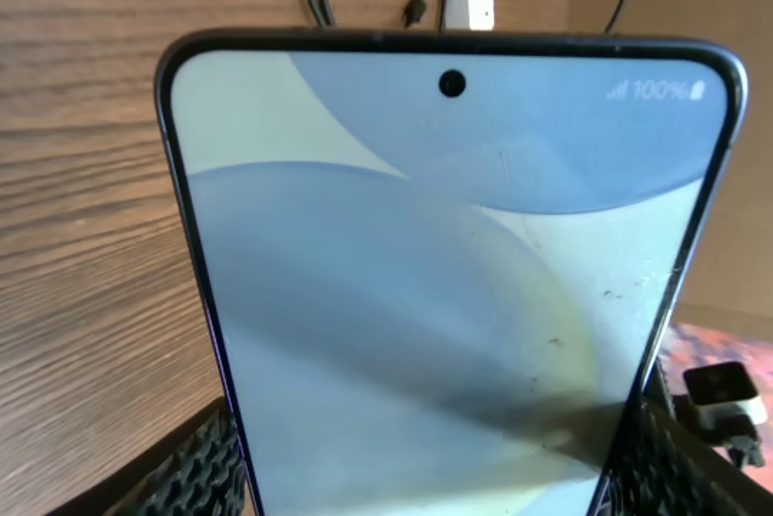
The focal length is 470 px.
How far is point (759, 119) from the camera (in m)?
0.70
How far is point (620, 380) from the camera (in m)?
0.08
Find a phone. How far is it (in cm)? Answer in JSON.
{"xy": [447, 187], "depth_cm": 6.3}
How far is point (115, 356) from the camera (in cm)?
19.9
